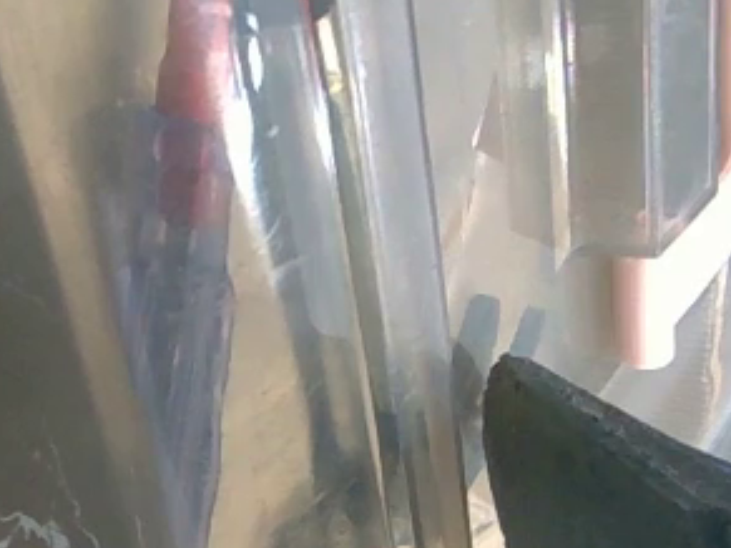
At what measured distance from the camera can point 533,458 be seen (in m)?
0.131

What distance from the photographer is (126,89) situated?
0.333 feet

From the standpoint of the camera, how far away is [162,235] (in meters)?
0.108

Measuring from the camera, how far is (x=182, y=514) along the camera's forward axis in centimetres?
11.9

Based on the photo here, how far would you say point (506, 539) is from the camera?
0.468 feet

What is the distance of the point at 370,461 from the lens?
0.429ft

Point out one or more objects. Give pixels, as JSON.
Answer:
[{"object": "lid", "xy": [332, 84]}]

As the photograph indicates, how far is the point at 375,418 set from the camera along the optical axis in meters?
0.130

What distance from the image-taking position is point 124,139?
0.339 feet
